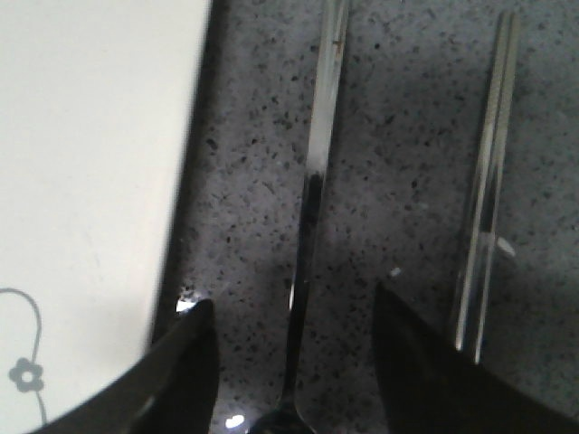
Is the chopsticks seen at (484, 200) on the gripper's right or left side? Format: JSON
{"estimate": "right"}
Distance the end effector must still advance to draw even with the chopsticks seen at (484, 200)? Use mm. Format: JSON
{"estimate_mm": 45}
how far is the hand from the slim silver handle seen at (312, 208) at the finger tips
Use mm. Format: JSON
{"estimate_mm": 48}
